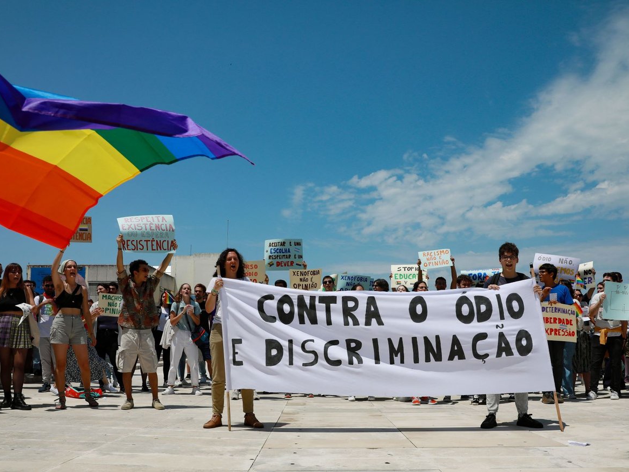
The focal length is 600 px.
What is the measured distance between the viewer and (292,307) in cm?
693

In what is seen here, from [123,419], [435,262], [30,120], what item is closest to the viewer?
[30,120]

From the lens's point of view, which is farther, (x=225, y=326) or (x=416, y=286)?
(x=416, y=286)

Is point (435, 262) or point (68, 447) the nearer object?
point (68, 447)

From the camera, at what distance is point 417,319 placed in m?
6.87

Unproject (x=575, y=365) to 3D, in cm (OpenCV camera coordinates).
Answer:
(478, 238, 1095)

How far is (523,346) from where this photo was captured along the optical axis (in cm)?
670

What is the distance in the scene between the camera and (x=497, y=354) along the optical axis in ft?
22.0

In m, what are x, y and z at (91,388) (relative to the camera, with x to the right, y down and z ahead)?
(-3.71, 2.55, 10.00)

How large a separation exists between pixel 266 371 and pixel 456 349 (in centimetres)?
215

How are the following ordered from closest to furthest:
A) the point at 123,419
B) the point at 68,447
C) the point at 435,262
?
the point at 68,447, the point at 123,419, the point at 435,262

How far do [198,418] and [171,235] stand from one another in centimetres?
797

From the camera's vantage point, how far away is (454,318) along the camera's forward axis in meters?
6.85

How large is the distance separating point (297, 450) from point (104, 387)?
7.78 meters

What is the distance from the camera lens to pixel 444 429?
6645 millimetres

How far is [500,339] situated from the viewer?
22.1 feet

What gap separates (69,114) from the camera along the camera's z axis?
14.6 ft

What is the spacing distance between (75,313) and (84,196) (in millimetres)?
4621

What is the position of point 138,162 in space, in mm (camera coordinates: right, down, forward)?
(-1518, -631, 5164)

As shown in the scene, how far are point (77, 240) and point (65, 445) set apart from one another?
1299 centimetres

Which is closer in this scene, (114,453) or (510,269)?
(114,453)

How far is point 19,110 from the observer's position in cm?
437

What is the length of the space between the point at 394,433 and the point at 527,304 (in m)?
2.10
